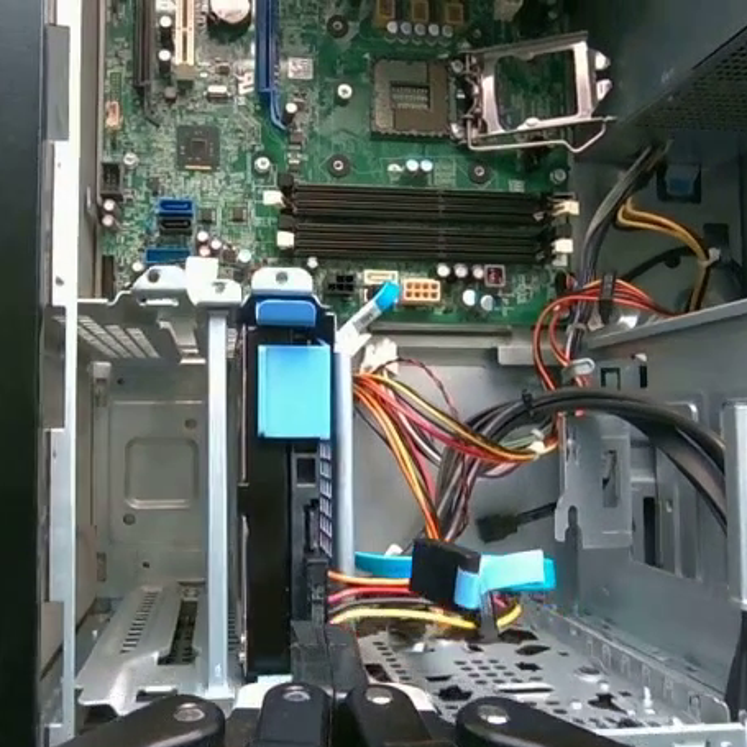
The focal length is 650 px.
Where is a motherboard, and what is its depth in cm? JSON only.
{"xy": [278, 132], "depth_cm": 33.0}
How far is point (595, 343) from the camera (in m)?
0.31
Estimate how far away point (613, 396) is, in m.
0.27
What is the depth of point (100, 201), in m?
0.32
